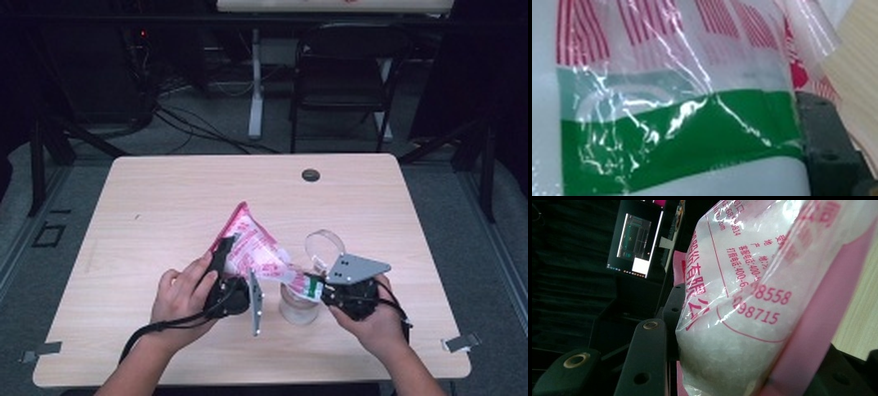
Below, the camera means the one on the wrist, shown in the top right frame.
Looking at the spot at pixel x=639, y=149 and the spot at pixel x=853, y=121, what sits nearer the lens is the spot at pixel x=639, y=149.
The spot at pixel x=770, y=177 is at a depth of 8.0 centimeters.
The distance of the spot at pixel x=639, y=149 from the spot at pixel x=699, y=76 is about 1.9 centimeters.
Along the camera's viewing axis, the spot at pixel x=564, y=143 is 8.7 centimeters out.
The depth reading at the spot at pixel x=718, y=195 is 7.8 centimeters.
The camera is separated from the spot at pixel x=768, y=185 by 7.8 centimeters.
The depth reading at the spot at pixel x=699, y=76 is 9.0 centimeters.
